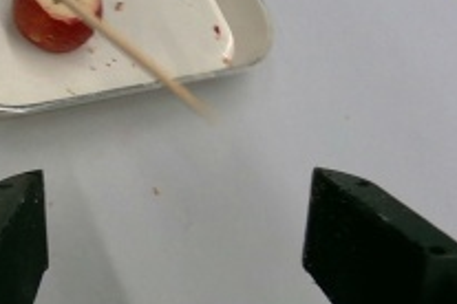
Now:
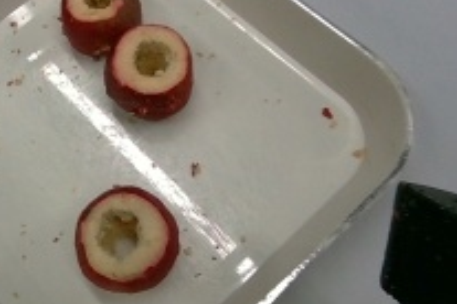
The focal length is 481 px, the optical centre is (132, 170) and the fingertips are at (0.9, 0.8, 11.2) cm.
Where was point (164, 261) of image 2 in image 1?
[88, 23]
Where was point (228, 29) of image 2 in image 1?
out of view
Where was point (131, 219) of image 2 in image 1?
out of view
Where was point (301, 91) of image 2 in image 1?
[206, 8]
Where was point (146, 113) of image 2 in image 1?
out of view
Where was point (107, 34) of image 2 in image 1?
out of view
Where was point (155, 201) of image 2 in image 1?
out of view
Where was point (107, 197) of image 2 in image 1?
out of view
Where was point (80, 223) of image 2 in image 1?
out of view
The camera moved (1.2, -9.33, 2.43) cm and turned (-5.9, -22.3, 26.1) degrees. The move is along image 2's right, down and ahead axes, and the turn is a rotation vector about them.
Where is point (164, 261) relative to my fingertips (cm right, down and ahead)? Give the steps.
Same point in image 1: (88, 23)
Lens distortion: small
Without the rotation = (88, 23) rotated by (5.9, 22.3, -26.1) degrees = (198, -41)
Parallax in y = -41 − 261 = -302 px
Pixels from centre = -41 − 170 = -211 px
Depth = (focal length × move down − pixels from centre × move ahead) / parallax = (481 × (-9.33) − (-211) × 2.43) / (-302) = (-4487.73 − (-512.73)) / (-302) = -3975 / (-302) = 13.2 cm
Right of the camera = (x − centre x) × depth / focal length = (164 − 132) × 13.2 / 481 = 0.9 cm
Down from the camera = (y − centre y) × depth / focal length = (261 − 170) × 13.2 / 481 = 2.5 cm
From the fingertips = (right, down, depth) − fingertips = (0.9, 2.5, 13.2) − (0.9, 0.8, 11.2) = (0.0, 1.7, 2.0) cm
Between the fingers? no
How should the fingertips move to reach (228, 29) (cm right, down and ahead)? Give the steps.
Same point in image 1: out of view, so can't triangulate
Depth by eye ≈ 17.6 cm
Right of the camera = (x − centre x) × depth / focal length = (228 − 132) × 17.6 / 481 = 3.5 cm
Down from the camera = (y − centre y) × depth / focal length = (29 − 170) × 17.6 / 481 = -5.2 cm
From the fingertips = (right, down, depth) − fingertips = (3.5, -5.2, 17.6) − (0.9, 0.8, 11.2) = (2.6, -6.0, 6.4) cm
Between the fingers? no
